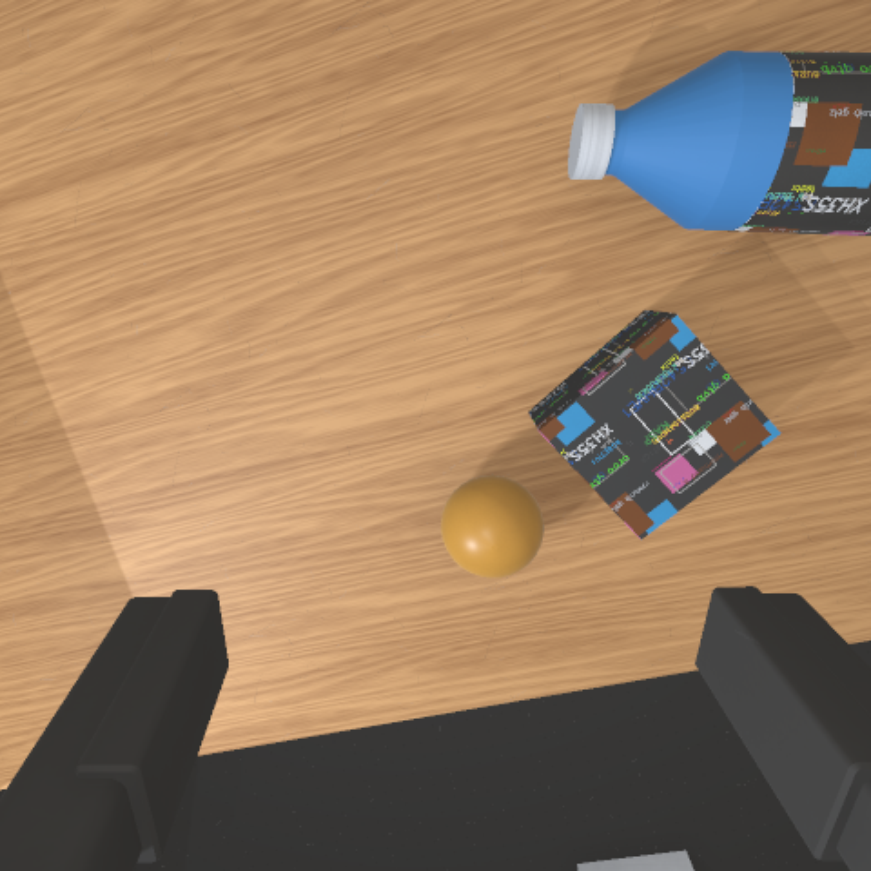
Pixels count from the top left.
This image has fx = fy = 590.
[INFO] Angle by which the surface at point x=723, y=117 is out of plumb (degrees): 59
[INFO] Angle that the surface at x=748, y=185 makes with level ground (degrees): 37
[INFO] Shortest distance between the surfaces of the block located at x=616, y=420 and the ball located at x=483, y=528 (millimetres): 26
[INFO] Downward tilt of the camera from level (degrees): 76
